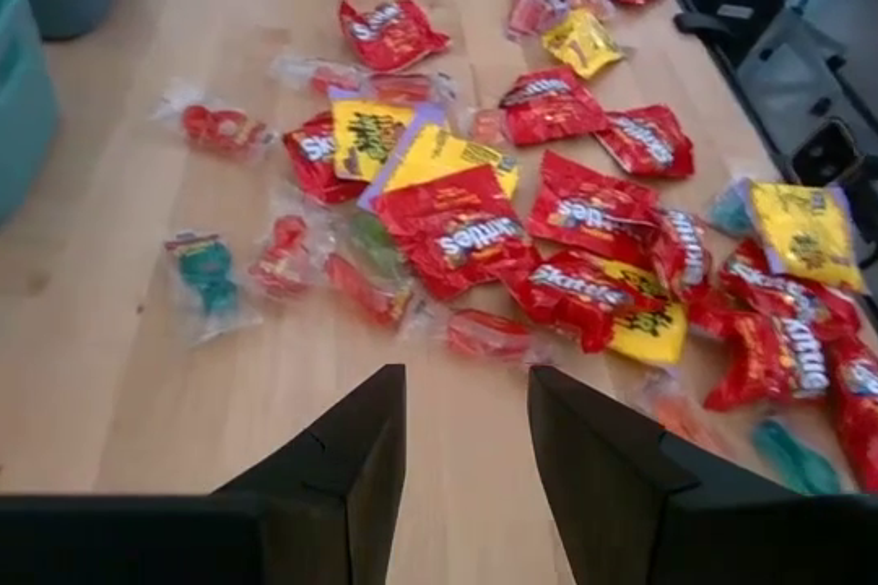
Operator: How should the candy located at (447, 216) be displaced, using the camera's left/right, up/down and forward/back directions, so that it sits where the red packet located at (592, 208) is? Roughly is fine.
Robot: Right by 9 centimetres, up by 1 centimetre, forward by 3 centimetres
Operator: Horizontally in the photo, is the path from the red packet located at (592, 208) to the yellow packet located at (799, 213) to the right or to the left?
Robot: Right
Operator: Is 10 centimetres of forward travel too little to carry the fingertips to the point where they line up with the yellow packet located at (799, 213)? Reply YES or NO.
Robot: YES
